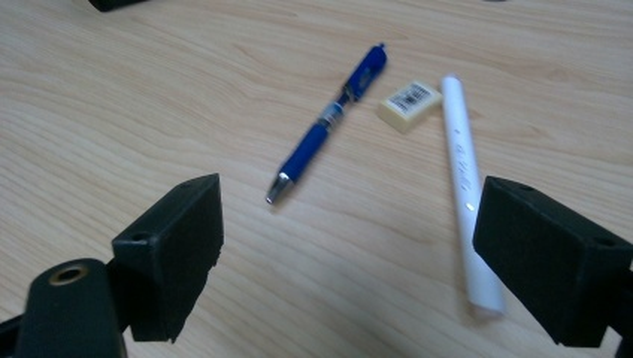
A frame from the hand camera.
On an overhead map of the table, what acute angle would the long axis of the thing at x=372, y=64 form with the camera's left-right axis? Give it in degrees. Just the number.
59

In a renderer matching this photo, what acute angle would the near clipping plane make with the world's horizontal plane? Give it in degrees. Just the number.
35

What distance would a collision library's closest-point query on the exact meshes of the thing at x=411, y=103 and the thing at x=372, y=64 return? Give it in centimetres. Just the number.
1.5

